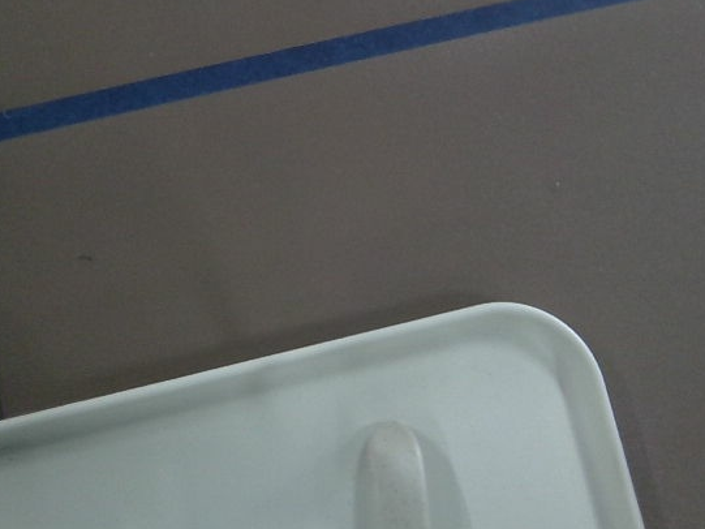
What distance is the point at (495, 246) from the camera at, in m? Roughly is fine.
Roughly 0.21 m
Tell me the distance from the viewpoint to the point at (388, 322). Give it in m. Roughly is fine.
Roughly 0.21 m
Need depth of the point at (601, 106) from the camera. Give it in m. Roughly is fine.
Roughly 0.22 m
How far does the point at (177, 48) lie from the point of view of this shot, in m? Roughly is fine.
Roughly 0.21 m
Report the depth value at the point at (296, 167). Give it in m. Roughly is fine.
Roughly 0.21 m
